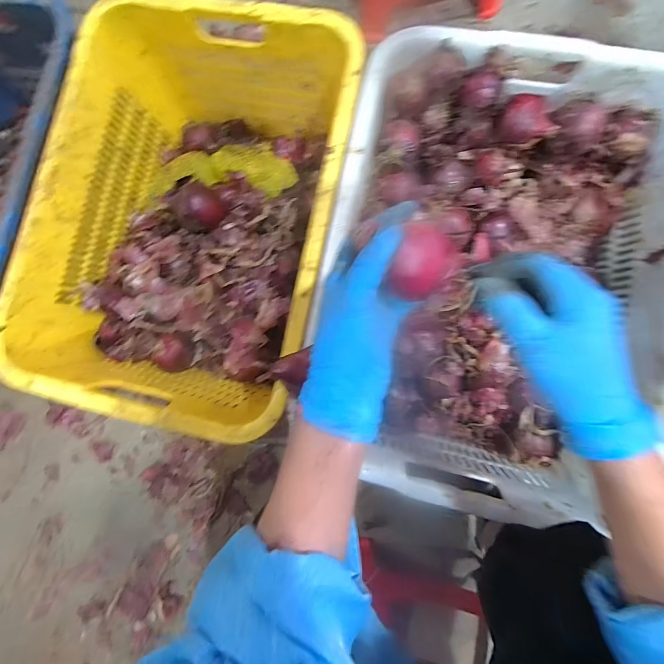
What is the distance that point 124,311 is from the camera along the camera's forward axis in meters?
0.641

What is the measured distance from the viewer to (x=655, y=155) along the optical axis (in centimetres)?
50.3

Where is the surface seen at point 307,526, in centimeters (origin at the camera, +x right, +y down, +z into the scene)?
(-1.7, 12.5, 26.1)

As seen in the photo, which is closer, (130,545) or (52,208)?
(52,208)

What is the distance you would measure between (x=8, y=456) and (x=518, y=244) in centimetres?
112.5

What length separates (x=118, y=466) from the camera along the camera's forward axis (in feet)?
2.724

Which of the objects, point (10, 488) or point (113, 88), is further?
point (10, 488)

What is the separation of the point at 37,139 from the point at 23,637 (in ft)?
3.216

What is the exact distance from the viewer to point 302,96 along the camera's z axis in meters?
0.662

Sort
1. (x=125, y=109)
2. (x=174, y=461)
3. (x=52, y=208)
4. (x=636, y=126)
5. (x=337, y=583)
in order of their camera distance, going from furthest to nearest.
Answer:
(x=174, y=461) > (x=125, y=109) > (x=52, y=208) > (x=636, y=126) > (x=337, y=583)

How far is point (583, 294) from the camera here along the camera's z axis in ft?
0.824

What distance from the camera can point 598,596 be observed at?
0.964 feet

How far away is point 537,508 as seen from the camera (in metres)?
0.472

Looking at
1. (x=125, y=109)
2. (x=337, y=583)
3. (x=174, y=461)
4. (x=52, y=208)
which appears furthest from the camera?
(x=174, y=461)

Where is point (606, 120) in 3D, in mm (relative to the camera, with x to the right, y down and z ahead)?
(377, -293, 491)

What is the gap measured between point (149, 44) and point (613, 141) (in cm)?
75.5

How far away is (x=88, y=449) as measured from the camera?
0.826 meters

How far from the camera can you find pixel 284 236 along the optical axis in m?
0.670

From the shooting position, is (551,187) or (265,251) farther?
(265,251)

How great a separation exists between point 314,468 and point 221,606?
104mm

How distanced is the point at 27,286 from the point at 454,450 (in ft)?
2.275

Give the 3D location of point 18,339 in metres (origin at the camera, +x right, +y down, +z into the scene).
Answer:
(-0.460, 0.007, 0.544)

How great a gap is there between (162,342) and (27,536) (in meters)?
0.596
